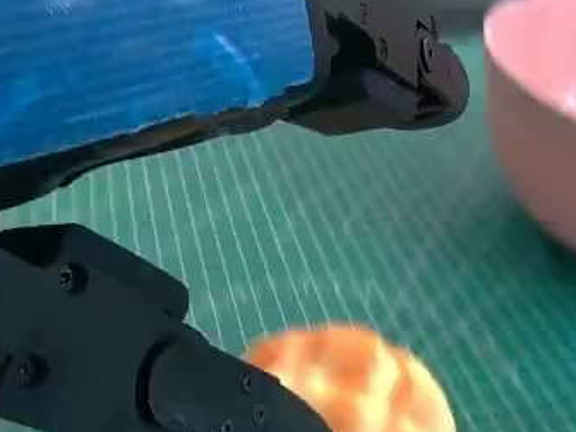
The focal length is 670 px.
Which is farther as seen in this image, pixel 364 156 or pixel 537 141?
pixel 364 156

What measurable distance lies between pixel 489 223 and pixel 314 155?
0.112 meters

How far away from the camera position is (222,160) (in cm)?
39.9

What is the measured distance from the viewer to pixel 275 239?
1.124ft

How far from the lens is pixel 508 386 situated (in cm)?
27.1

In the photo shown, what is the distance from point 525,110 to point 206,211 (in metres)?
0.167

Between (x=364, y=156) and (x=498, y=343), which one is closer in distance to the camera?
(x=498, y=343)

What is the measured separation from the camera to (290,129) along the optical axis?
43.3 centimetres

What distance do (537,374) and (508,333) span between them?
1.01 inches

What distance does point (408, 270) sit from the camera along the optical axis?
1.083 feet

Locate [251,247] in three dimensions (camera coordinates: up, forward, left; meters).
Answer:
(-0.016, 0.336, 0.018)

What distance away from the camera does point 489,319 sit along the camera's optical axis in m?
0.304

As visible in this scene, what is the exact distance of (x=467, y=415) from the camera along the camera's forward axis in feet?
0.845

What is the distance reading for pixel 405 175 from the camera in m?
0.399

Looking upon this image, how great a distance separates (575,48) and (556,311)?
157 mm

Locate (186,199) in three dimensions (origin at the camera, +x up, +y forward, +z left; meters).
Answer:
(0.008, 0.365, 0.054)

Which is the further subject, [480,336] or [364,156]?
[364,156]

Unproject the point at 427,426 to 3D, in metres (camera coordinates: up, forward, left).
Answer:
(-0.064, 0.197, -0.042)

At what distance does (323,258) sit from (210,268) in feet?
0.183

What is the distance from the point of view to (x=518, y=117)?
0.935 ft

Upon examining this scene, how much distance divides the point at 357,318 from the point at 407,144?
0.164m
